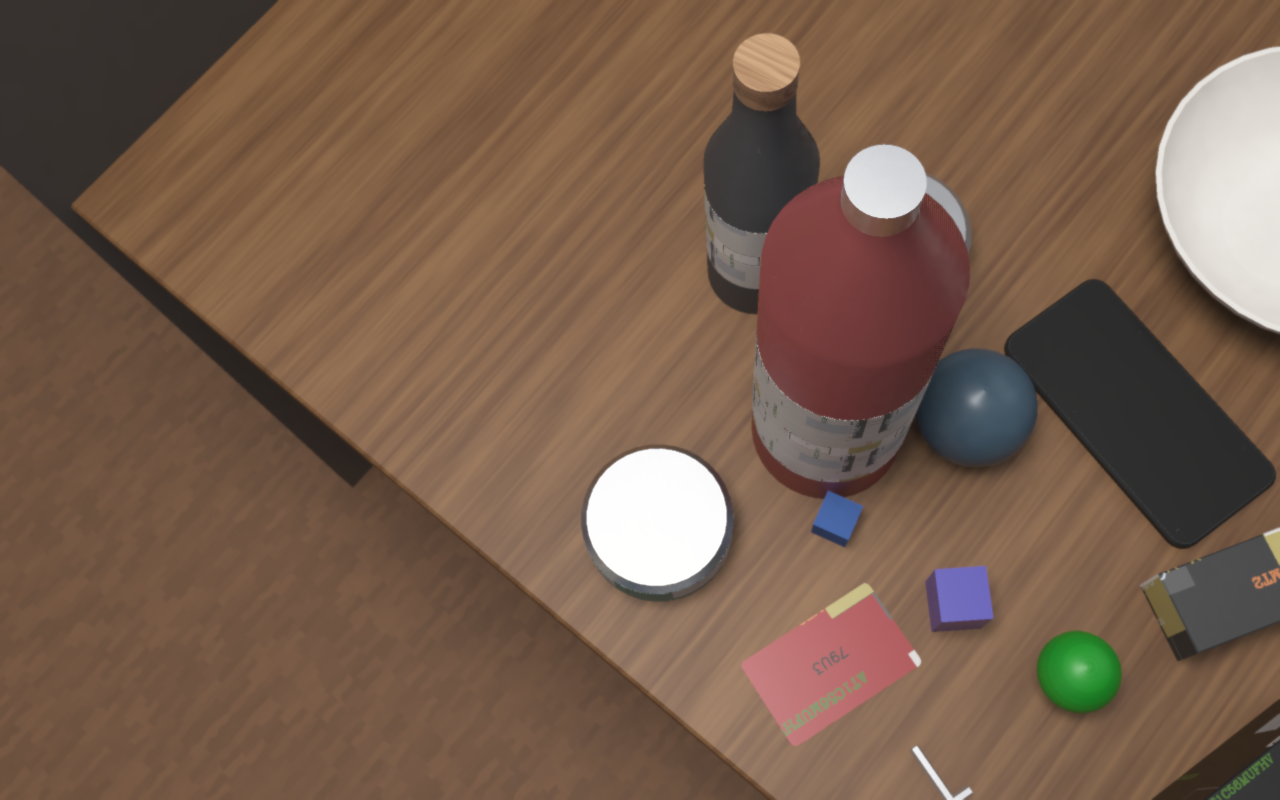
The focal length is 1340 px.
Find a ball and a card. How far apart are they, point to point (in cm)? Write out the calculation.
Ball: pixel (977, 408), depth ≈ 71.6 cm
Card: pixel (830, 664), depth ≈ 74.2 cm
Offset in the image plane ≈ 16.1 cm
Depth offset = 74.2 − 71.6 = 2.6 cm
Distance = √(offset in the image plane² + depth offset²) = √(16.1² + 2.6²) = 16.3 cm
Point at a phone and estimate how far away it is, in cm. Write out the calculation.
Pixel: (1140, 414)
Opposite edges: (1049, 307), (1231, 516)
Span in the image = √((1231 − 1049)² + (516 − 307)²) = 277 px
True span ≈ 15.5 cm
Distance = focal length × true span ÷ span in the image = 1340 × 15.5 ÷ 277 = 75.0 cm
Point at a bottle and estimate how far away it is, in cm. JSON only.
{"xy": [754, 166], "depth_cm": 65.4}
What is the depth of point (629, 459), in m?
0.750
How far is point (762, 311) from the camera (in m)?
0.586
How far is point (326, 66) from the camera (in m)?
0.883
